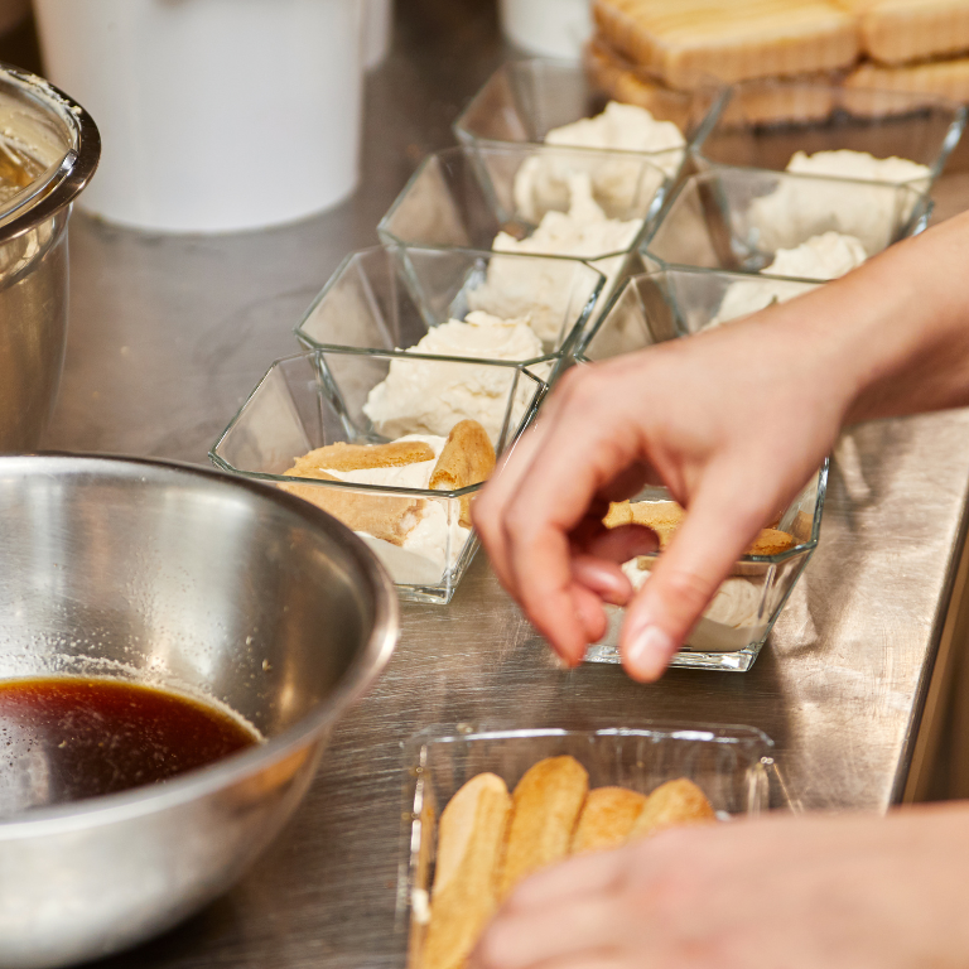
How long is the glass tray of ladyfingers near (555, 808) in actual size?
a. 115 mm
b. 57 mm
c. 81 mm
a
